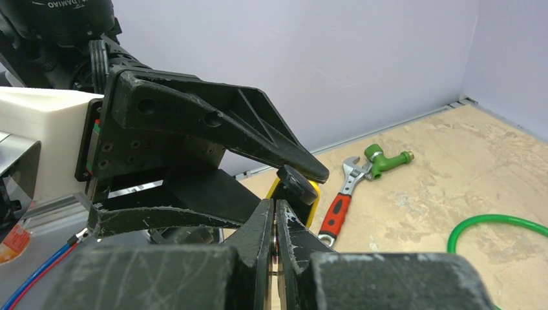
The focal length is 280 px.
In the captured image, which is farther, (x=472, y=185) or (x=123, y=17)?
(x=472, y=185)

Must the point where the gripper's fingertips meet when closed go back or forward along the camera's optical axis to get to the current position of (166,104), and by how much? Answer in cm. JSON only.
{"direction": "back", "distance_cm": 1.9}

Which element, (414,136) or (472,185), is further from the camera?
(414,136)

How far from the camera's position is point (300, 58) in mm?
637

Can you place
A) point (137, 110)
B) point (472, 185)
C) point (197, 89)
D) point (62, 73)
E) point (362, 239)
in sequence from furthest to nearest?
point (472, 185) → point (362, 239) → point (62, 73) → point (197, 89) → point (137, 110)

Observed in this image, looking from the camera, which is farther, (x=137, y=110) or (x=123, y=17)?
(x=123, y=17)

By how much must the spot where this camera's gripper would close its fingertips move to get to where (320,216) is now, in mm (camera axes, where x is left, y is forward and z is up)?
(-85, 411, -88)

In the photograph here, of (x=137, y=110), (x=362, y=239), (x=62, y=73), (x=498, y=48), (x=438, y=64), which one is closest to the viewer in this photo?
(x=137, y=110)

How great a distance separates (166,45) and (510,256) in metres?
0.70

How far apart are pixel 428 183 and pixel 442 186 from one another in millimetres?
26

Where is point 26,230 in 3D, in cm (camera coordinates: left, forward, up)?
(59.4, 65.1, -16.9)

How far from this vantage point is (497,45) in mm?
662

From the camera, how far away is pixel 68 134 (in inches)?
5.21

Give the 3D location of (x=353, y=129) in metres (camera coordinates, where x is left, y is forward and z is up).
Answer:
(-0.207, 0.786, 0.082)

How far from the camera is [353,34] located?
2.086 feet

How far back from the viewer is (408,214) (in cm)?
52.1

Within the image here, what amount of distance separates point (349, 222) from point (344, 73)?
362 millimetres

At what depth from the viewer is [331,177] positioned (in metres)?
0.64

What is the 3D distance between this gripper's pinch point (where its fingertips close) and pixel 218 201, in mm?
56

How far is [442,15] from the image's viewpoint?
2.170 feet

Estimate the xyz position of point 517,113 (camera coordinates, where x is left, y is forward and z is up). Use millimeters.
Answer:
(-573, 665, 109)

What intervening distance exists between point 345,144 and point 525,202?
1.263 feet

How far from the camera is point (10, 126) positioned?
4.56 inches

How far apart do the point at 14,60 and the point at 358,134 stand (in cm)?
73.3

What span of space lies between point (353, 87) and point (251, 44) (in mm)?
284

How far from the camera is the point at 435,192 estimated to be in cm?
54.7

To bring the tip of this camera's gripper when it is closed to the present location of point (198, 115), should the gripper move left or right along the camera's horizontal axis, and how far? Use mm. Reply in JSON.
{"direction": "left", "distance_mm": 39}
